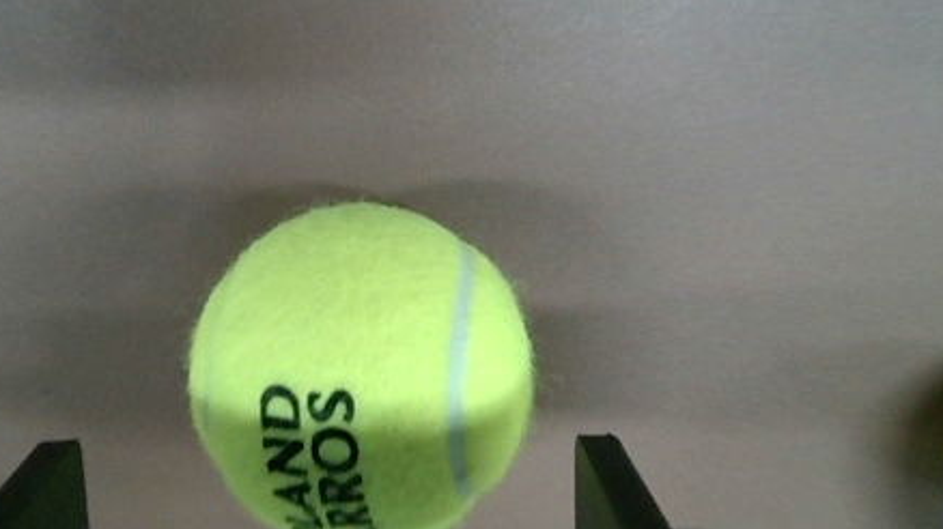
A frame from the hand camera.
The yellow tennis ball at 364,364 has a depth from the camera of 141mm.
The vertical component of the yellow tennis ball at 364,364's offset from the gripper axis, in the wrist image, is 26mm up.
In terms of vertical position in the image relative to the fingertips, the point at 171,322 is further up.
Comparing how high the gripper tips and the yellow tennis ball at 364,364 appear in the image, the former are lower.
